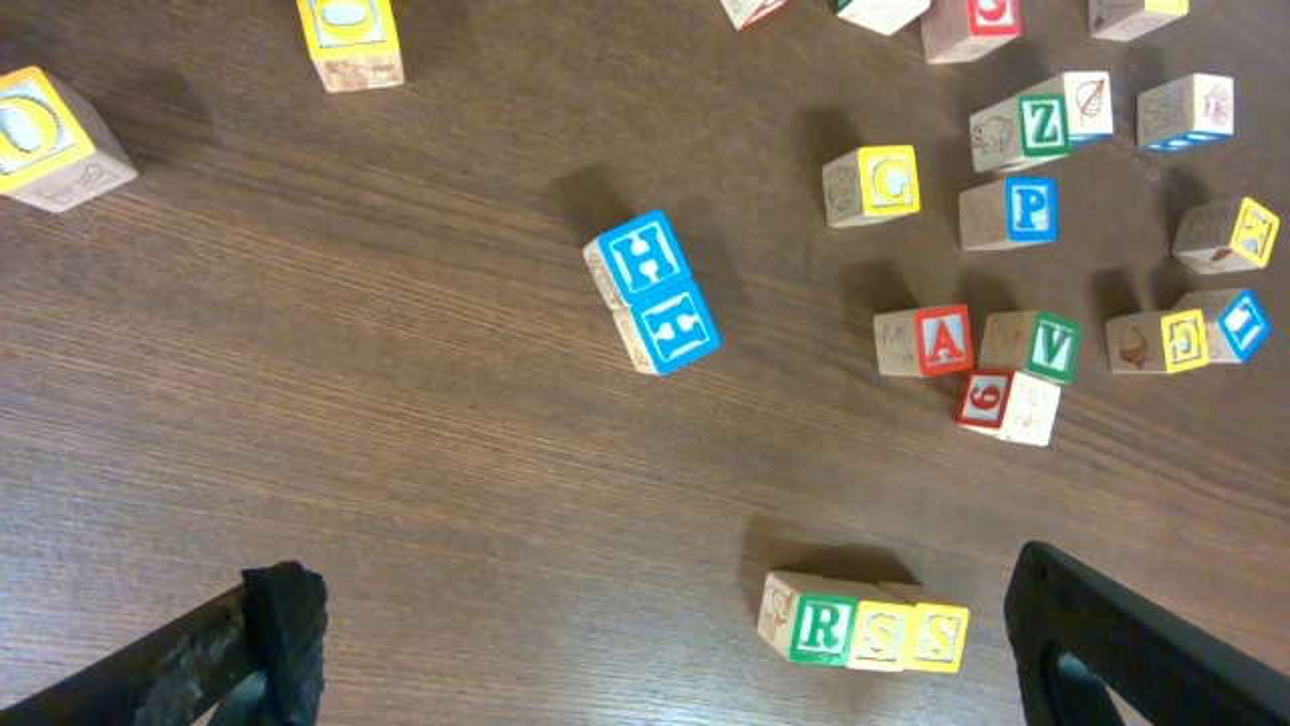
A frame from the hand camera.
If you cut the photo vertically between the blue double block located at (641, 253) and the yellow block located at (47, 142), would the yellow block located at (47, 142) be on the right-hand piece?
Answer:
no
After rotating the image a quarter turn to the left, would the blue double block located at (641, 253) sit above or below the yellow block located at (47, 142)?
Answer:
above
